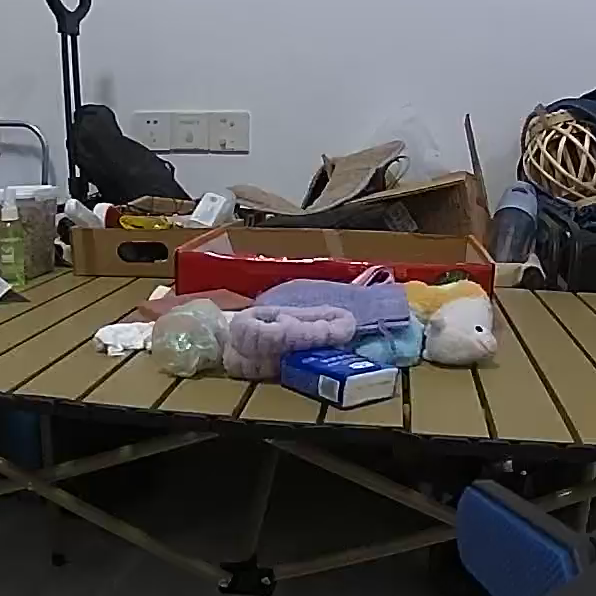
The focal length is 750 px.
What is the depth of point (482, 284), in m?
0.691
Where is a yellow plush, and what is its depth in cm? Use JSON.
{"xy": [424, 295], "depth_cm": 65.7}
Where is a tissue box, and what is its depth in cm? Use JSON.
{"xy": [335, 376], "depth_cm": 50.9}
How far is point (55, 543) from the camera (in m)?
1.179
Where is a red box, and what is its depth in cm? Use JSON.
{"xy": [213, 259], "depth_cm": 74.6}
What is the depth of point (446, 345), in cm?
59.0
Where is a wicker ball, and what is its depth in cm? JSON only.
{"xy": [563, 155], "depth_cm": 123.9}
